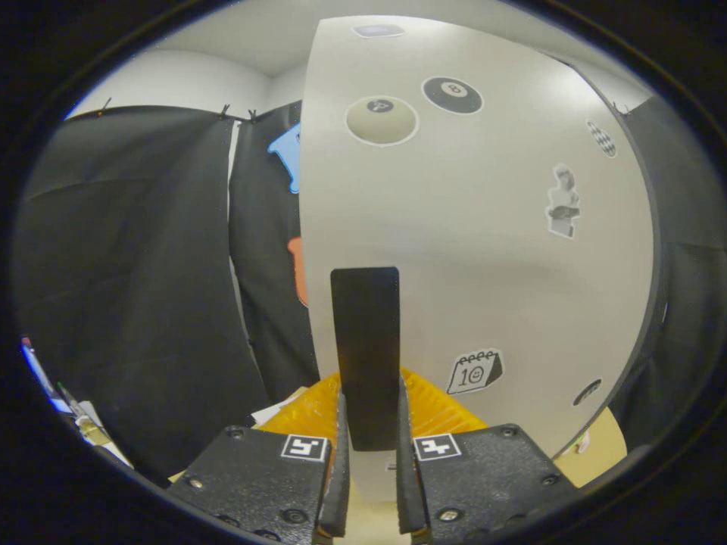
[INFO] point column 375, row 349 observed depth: 117 mm
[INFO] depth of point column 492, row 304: 167 mm
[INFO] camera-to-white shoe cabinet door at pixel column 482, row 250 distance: 164 mm
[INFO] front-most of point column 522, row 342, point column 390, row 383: point column 390, row 383
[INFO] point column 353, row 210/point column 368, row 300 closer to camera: point column 368, row 300
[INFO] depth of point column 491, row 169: 153 mm
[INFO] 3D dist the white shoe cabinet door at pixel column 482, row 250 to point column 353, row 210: 99 mm
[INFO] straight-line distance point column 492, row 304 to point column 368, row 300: 111 mm
